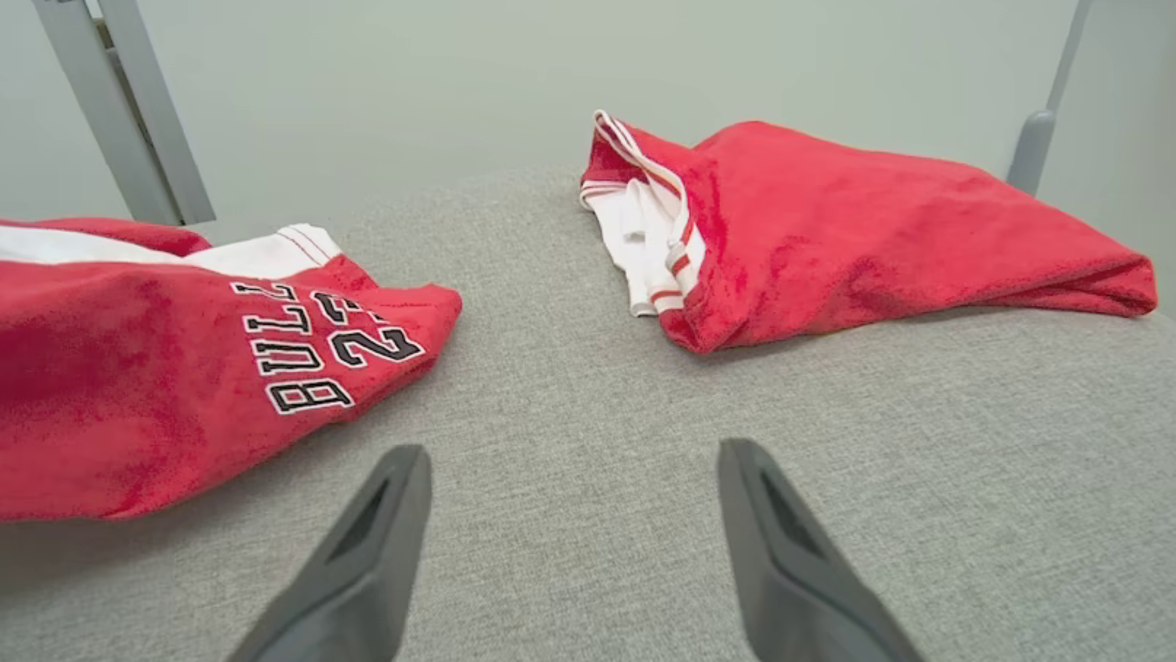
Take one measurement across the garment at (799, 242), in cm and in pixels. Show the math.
Actual size ≈ 23.6 cm
Endpoints: (601, 228), (1150, 268)
Size in the image = √((1150 - 601)² + (268 - 228)²) = 550 px
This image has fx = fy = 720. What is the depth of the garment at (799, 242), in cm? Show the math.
Depth = focal length × actual size / size in the image = 720 × 23.6 / 550 = 30.9 cm
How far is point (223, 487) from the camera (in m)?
0.234
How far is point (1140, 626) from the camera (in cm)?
18.8
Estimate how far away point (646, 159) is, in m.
0.331
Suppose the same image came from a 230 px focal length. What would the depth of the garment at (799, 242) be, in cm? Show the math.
Depth = focal length × actual size / size in the image = 230 × 23.6 / 550 = 9.9 cm
